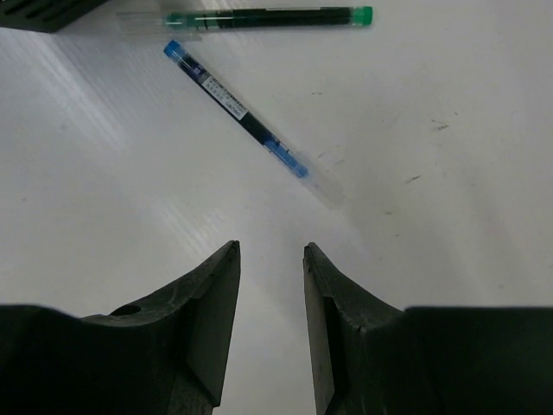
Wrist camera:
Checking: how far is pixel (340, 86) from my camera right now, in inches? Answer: 8.1in
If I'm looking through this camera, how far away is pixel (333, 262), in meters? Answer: 0.254m
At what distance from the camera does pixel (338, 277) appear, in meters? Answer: 0.101m
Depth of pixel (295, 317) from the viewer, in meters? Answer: 0.273m
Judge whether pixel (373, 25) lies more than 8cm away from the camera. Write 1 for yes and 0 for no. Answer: 1
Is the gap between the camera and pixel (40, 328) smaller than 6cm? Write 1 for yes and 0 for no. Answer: 1
